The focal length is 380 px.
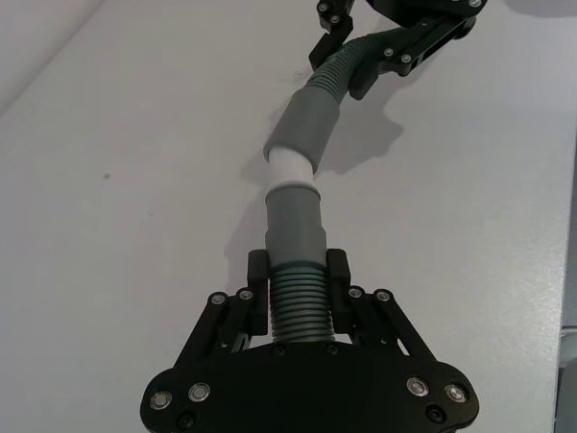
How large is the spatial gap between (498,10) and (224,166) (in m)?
0.344

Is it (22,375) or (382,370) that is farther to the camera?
(22,375)

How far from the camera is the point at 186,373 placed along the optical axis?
0.364 feet

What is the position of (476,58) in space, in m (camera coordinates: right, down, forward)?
(0.184, -0.155, 0.368)

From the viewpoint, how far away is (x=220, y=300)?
0.150 metres

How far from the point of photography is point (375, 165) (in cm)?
30.5

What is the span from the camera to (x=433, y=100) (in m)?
0.342

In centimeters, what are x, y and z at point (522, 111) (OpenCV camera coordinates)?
(20.1, -9.0, 32.3)

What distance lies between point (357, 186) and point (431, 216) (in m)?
0.059

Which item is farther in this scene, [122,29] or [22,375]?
[122,29]

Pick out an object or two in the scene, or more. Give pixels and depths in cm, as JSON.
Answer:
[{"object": "facing cuff", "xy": [306, 128], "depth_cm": 18.5}]

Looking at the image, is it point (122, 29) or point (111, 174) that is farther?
point (122, 29)

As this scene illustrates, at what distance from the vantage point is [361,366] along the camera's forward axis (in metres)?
0.115

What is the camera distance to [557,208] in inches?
10.56

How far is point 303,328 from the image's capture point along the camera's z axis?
152mm

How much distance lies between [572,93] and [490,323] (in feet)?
0.752

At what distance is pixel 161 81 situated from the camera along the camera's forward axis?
405 millimetres

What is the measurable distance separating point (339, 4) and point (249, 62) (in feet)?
0.726
